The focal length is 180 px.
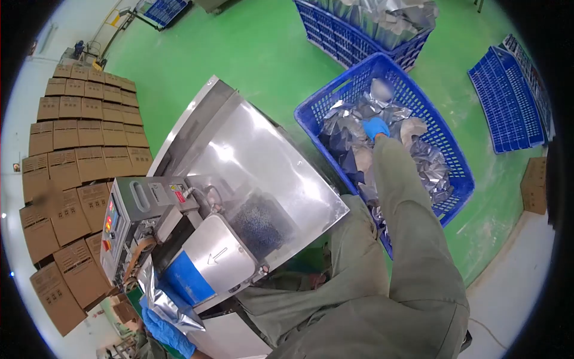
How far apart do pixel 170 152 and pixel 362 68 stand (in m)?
0.742

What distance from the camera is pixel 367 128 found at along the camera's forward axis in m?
0.540

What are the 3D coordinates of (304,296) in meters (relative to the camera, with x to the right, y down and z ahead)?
(0.069, 0.320, 0.448)

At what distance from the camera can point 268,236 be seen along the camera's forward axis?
18.95 inches

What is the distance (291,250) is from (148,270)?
446 millimetres

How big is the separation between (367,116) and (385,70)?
23.3 centimetres

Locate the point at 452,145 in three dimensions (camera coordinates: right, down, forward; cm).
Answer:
(60.7, -13.2, 41.7)

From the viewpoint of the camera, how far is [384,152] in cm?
41.0

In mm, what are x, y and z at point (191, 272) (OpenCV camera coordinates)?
(-229, 233, 398)

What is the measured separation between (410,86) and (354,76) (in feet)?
0.687

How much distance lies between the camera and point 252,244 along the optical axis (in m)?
0.498

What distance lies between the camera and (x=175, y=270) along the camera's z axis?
41.2cm

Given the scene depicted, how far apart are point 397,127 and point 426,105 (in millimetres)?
150

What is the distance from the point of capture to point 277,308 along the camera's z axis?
47.7 cm

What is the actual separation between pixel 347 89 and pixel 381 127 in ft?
0.668

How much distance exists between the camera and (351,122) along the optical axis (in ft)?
2.053

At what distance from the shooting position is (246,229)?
1.639 feet

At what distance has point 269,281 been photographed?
0.646 m
